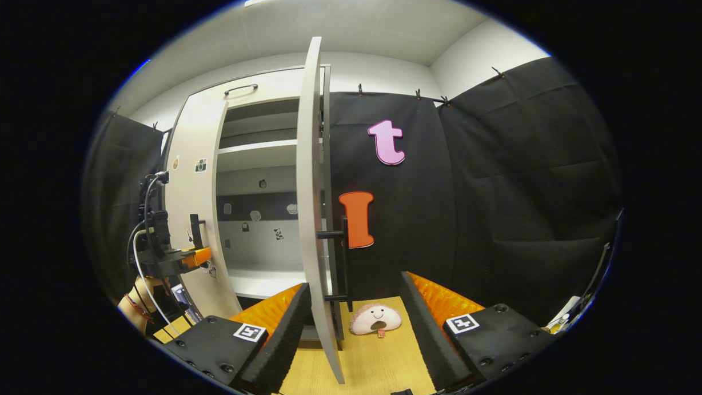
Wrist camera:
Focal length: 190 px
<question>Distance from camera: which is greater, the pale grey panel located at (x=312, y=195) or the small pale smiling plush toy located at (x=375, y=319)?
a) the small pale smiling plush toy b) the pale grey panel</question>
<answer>a</answer>
